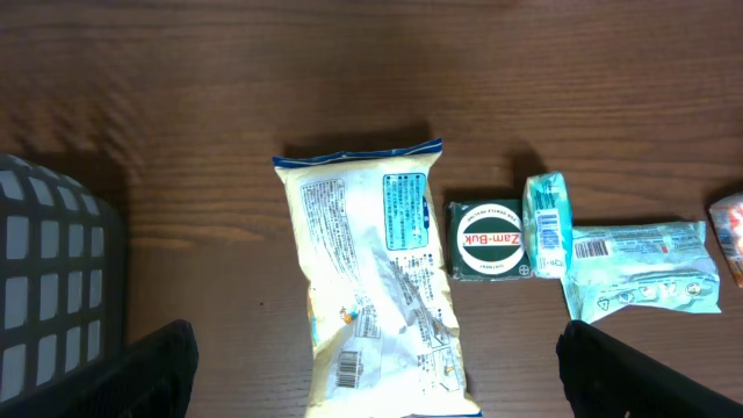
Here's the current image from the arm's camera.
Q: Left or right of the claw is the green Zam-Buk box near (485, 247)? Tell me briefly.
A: Should be right.
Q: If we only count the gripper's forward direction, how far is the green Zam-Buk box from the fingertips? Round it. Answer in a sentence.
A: The green Zam-Buk box is 18 centimetres ahead.
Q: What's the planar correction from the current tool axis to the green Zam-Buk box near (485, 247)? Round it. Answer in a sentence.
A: The gripper should go 9 centimetres right and 9 centimetres down.
